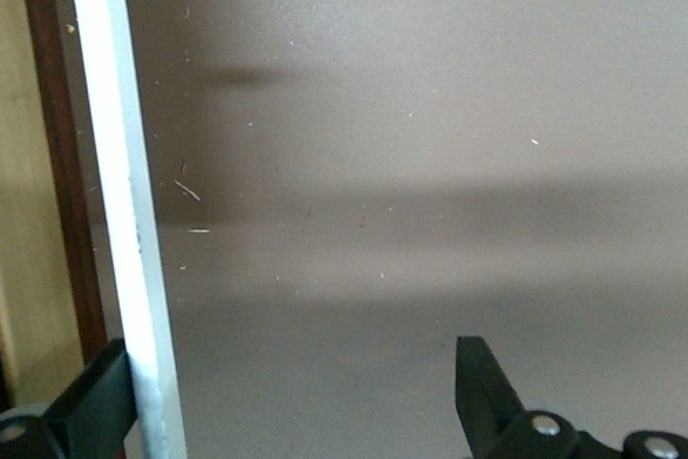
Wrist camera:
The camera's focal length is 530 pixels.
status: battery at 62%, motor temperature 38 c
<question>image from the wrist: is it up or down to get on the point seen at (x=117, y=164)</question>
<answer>up</answer>
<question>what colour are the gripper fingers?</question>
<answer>black</answer>
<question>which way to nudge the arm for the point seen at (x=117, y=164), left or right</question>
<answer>left</answer>
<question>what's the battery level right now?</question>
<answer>the battery is at 62%.</answer>
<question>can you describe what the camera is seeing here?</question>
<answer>it's a close view of a plain, slightly shiny grey-brown surface with small bits of debris scattered over it. a long pale strip runs down the left side, with what looks like wood beyond it. two gripper fingers poke in at the bottom corners.</answer>
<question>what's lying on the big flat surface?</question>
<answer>there are small pale specks and thin slivers of debris on the surface.</answer>
